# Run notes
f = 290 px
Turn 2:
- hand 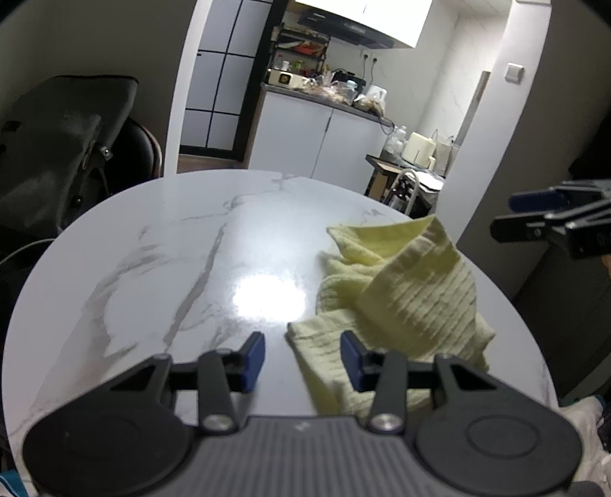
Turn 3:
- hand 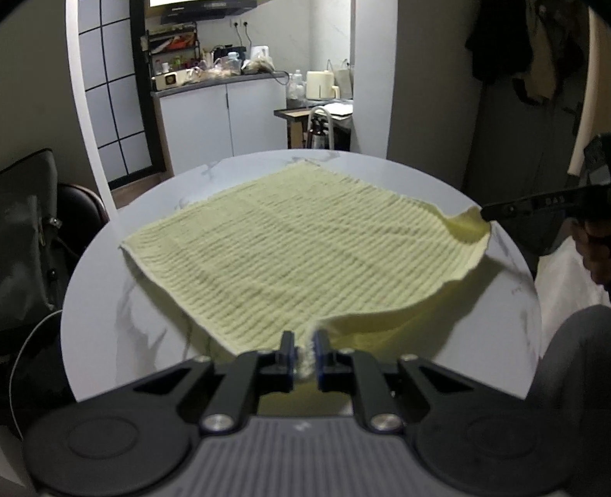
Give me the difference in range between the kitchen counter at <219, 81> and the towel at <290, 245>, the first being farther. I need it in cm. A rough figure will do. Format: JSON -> {"result_cm": 142}
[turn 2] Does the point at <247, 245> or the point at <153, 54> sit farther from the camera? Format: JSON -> {"result": "point at <153, 54>"}
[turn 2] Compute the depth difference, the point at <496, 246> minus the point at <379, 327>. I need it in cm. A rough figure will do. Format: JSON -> {"result_cm": 100}
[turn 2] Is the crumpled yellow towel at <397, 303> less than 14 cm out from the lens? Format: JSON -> {"result": false}
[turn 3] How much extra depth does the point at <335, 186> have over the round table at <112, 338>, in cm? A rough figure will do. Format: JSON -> {"result_cm": 21}
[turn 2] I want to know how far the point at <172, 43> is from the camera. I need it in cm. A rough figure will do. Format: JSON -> {"result_cm": 52}
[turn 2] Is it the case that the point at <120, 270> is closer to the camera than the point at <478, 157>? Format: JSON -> {"result": true}
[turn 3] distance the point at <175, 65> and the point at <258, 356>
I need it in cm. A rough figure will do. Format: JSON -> {"result_cm": 243}
